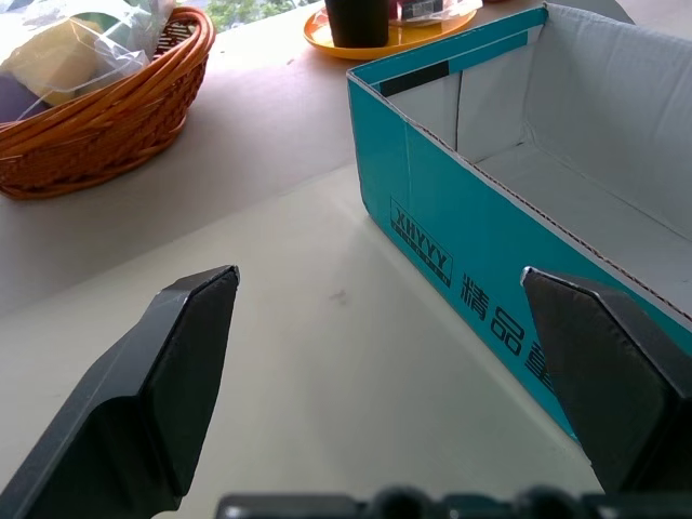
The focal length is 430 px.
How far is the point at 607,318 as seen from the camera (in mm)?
73

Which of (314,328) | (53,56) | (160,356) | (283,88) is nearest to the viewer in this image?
(160,356)

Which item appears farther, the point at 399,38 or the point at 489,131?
the point at 399,38

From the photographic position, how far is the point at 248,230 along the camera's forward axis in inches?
10.82

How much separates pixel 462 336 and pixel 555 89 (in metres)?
0.170

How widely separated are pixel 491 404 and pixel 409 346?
44mm

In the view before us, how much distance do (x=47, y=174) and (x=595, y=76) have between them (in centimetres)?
37.0

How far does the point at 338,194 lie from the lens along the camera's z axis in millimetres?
288

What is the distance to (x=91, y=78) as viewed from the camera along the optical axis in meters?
0.296

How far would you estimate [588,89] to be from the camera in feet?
0.784

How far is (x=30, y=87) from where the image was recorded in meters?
0.290

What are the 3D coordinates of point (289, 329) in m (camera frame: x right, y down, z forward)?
(-0.028, 0.035, 0.216)

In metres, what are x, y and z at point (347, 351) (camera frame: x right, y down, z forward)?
(0.001, 0.043, 0.202)

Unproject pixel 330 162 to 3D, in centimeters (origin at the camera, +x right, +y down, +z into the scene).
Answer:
(-1.1, -7.3, 31.4)

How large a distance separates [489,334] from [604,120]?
14.9 cm

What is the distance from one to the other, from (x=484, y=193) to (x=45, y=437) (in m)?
0.134

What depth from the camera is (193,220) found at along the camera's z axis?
0.949 ft

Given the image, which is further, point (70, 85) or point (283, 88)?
point (283, 88)

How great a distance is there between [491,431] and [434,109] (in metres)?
0.174

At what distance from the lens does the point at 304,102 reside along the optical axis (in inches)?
15.26

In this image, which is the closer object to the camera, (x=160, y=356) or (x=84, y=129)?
(x=160, y=356)

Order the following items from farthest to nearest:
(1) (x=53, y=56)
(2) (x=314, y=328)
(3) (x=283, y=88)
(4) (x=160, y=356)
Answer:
(3) (x=283, y=88)
(1) (x=53, y=56)
(2) (x=314, y=328)
(4) (x=160, y=356)

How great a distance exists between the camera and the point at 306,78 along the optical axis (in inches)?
16.69
